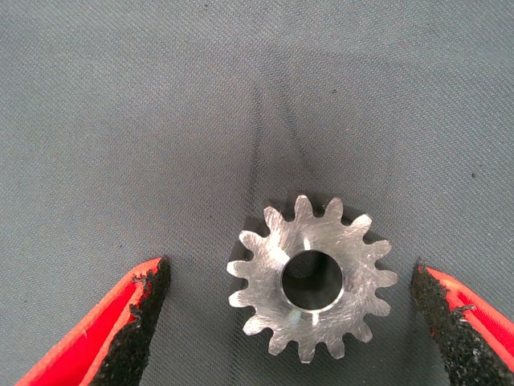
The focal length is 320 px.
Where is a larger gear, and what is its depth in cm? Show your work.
Location: (309, 232)
Endpoints: (247, 282), (395, 273)
Span in the image = √((395 - 247)² + (282 - 273)²) = 148 px
Physical span ≈ 3.6 cm
Distance from the camera = focal length · physical span / span in the image = 320 · 3.6 / 148 = 7.8 cm
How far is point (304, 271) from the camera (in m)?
0.10
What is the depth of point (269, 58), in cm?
9.7
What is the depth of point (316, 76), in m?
0.10
